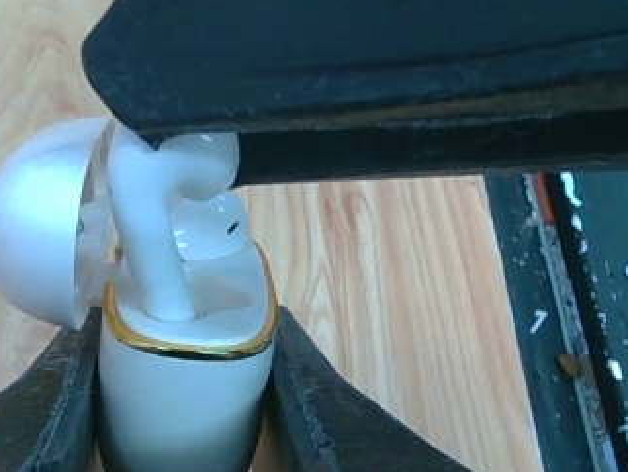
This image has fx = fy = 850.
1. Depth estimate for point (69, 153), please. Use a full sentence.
From the look of it, point (69, 153) is 3.9in from the camera.
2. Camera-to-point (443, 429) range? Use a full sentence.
From the look of it, point (443, 429) is 11.0in from the camera.
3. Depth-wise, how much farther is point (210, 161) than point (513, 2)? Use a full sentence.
From the viewpoint, point (210, 161) is farther than point (513, 2) by approximately 1.0in.
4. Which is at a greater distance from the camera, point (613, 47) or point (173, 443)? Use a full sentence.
Checking point (613, 47) against point (173, 443), the farther from the camera turns out to be point (173, 443).
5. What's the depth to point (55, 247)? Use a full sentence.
From the look of it, point (55, 247) is 3.6in from the camera.
